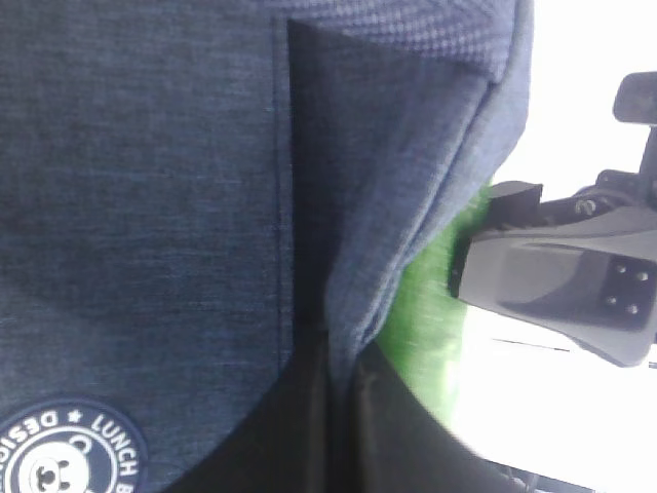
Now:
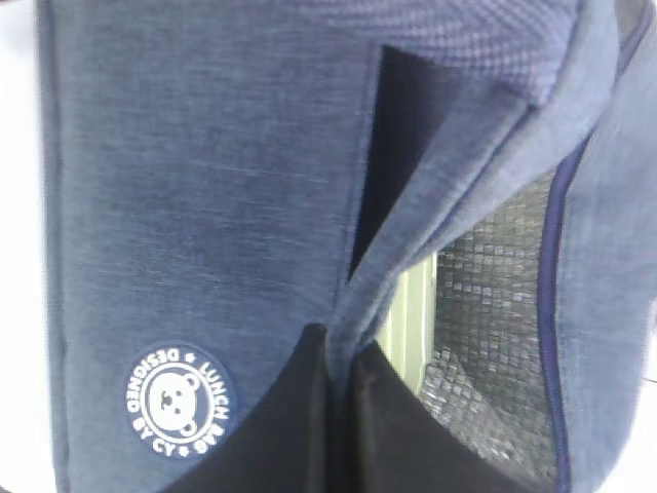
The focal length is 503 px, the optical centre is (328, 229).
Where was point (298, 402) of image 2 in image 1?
on the gripper
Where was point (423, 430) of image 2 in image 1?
on the gripper
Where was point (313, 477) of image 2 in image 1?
on the gripper
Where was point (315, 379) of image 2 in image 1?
on the gripper
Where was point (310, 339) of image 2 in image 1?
on the gripper
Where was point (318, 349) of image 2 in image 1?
on the gripper
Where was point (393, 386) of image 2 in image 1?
on the gripper
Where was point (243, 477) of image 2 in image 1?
on the gripper
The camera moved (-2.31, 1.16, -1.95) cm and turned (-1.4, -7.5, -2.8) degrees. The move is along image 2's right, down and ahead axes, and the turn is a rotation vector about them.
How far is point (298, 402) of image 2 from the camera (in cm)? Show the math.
In image 1: it moves with the camera, so can't triangulate
Depth ≈ 8.4 cm
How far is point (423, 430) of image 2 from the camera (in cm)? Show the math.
In image 1: it moves with the camera, so can't triangulate
Depth ≈ 7.6 cm
